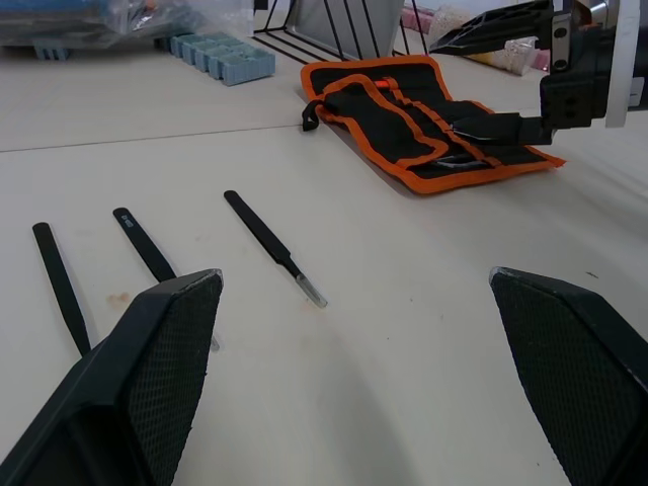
- Estimate the camera's range to the spot at pixel (560, 200). (Unit: millimeters)
- It's roughly 299 mm from the lens.
- How far is the spot at pixel (430, 302) from where the picture was taken? (Unit: millimeters)
- Roughly 208 mm from the viewpoint.
- Would the spot at pixel (143, 392) be farther from the viewpoint than the spot at pixel (394, 432)? True or false?
- False
- How far into the scene is the spot at pixel (529, 221), counting from the camera? (Unit: millimeters)
- Depth: 274 mm.
- Give me the range from the camera to the spot at pixel (129, 333). (Unit: millimeters)
- Estimated at 66 mm.
- what is distance between the spot at pixel (430, 302) and the spot at pixel (266, 135)
(Unit: millimeters)
- The distance is about 201 mm.
